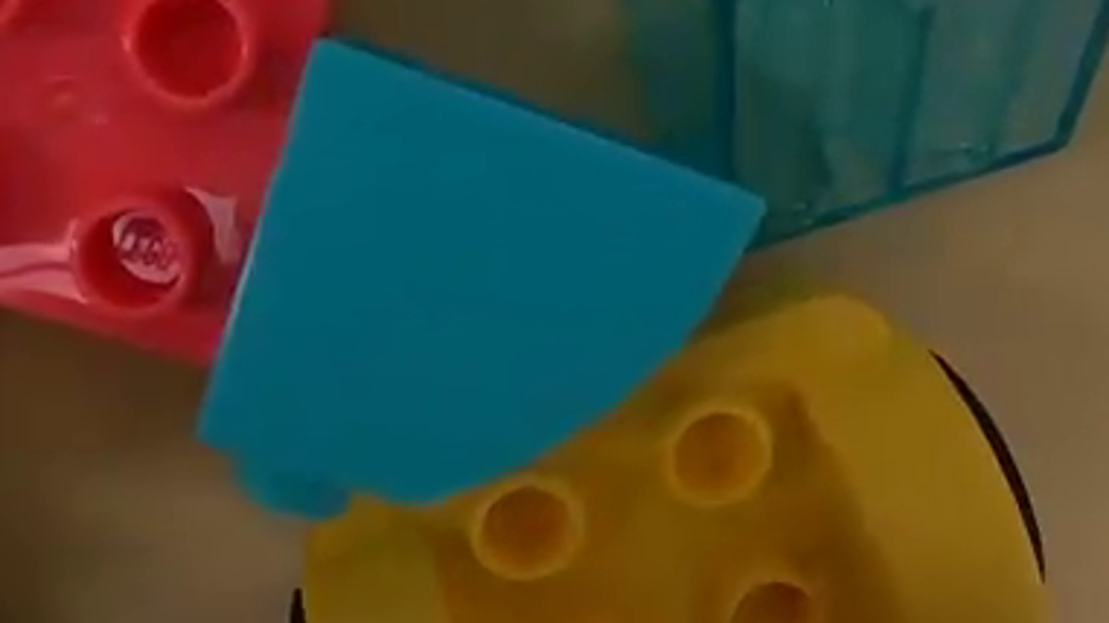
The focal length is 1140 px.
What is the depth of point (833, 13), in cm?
8.5
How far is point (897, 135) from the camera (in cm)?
9.6
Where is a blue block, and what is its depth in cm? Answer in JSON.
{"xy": [475, 269], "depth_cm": 8.3}
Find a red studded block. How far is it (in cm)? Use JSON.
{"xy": [74, 62], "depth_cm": 8.7}
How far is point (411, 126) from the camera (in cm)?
8.0
